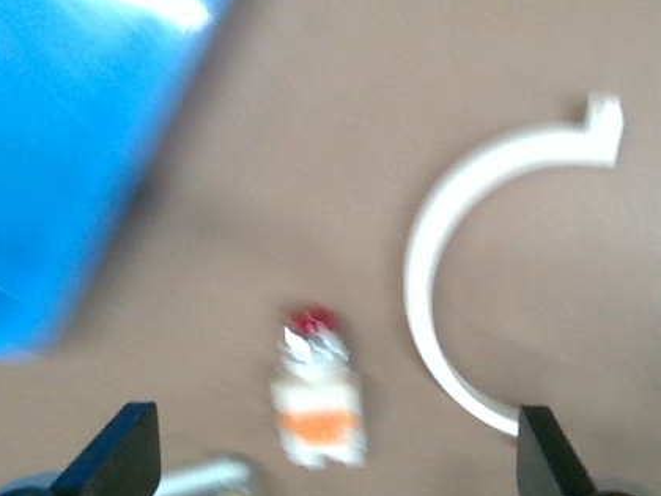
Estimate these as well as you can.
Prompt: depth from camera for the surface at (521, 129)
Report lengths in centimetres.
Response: 31.1 cm.

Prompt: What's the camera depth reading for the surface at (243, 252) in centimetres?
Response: 33.6 cm.

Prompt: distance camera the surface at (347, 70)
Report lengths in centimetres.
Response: 31.2 cm.

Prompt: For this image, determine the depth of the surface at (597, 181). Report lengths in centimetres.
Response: 31.3 cm.

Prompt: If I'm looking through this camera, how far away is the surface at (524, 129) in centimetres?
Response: 31.1 cm.

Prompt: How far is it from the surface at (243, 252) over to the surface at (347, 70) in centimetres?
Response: 11.2 cm.

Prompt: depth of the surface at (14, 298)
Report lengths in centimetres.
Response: 34.0 cm.

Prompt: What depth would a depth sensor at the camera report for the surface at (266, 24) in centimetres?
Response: 31.1 cm.

